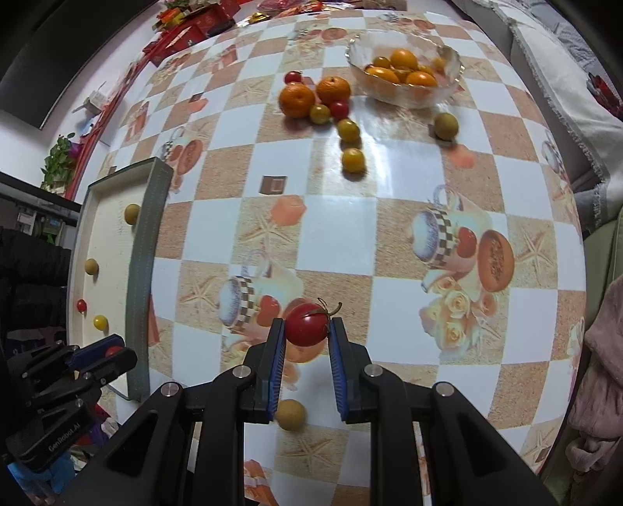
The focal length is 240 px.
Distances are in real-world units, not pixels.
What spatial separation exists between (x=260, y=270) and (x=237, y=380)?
5.41 inches

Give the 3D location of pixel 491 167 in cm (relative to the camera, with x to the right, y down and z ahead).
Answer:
(17.7, -9.4, 16.3)

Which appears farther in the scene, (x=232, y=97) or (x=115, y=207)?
(x=115, y=207)

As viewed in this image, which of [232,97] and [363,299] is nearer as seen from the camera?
[363,299]

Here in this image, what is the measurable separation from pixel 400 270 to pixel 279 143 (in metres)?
0.168

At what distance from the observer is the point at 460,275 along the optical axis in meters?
0.161

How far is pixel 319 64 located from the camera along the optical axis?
23.1 cm

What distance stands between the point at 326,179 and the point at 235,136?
0.125 meters

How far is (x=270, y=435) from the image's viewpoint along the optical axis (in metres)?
0.175

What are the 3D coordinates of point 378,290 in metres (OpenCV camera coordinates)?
(0.055, 0.019, 0.176)

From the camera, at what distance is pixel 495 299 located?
149 millimetres

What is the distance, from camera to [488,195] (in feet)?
0.532

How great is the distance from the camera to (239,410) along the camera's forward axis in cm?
6.0

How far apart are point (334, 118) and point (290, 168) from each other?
7.0 centimetres

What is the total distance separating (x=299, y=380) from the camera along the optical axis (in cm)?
17.9

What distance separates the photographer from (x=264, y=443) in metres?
0.175

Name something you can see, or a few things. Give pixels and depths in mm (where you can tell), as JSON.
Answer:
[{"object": "tan fruit", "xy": [290, 415], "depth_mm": 155}, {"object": "green stem", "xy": [336, 310]}]

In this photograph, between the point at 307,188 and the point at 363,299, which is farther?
the point at 307,188
